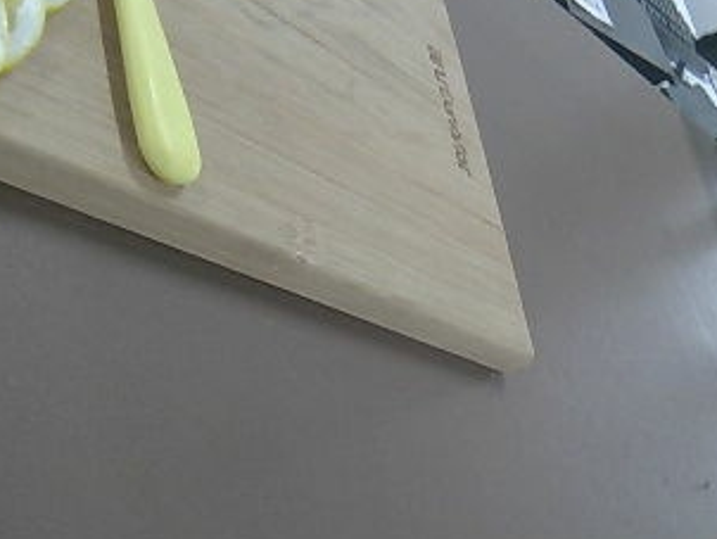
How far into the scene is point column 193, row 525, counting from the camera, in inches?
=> 11.6 inches.
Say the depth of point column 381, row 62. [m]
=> 0.475 meters.
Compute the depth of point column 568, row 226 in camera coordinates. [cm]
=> 60.6 centimeters.
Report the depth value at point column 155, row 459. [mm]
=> 295 millimeters.
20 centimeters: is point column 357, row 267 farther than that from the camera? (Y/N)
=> Y.
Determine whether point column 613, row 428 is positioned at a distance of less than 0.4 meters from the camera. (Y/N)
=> N.
